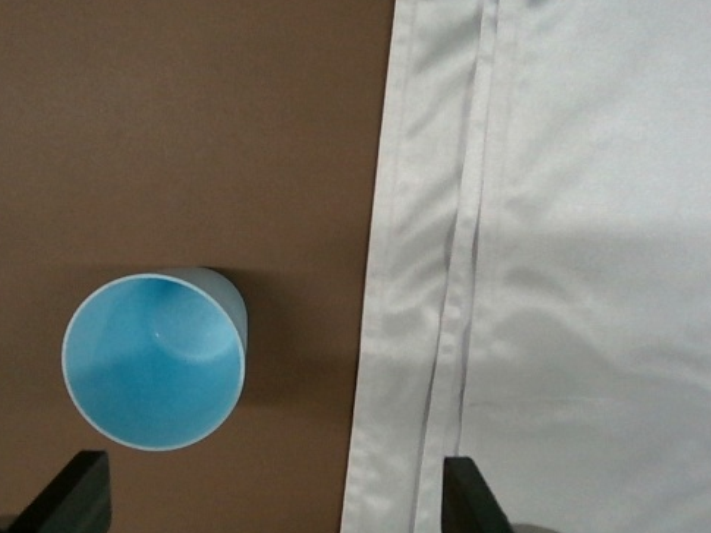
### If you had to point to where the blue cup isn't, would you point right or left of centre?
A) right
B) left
A)

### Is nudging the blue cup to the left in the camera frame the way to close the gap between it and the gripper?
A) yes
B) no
B)

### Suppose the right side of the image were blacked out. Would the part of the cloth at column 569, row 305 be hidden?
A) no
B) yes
B)

